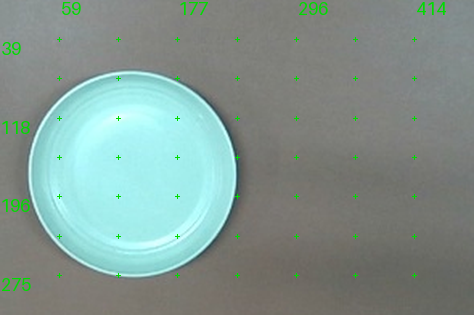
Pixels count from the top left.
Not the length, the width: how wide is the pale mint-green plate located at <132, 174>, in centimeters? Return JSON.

{"value_cm": 20.1}

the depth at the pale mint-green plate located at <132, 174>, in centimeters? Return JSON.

{"value_cm": 61.8}

